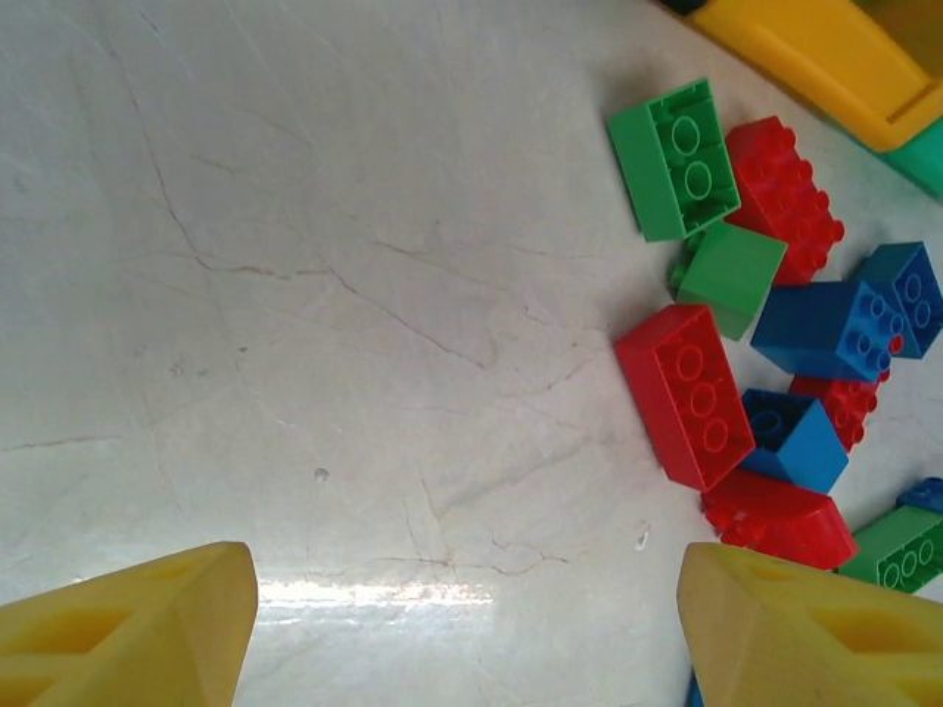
Of the green brick at (669, 146) or the blue lego at (819, 330), which one would someone be wrong to call the one on the left in this photo? the blue lego
If an outpainting tool extended the scene outward past the green brick at (669, 146), away from the blue lego at (819, 330), which border would grow, left or right? left
Cropping slivers off the image's lower edge, which object is lost sooner, the blue brick at (800, 449) or the blue lego at (819, 330)? the blue brick
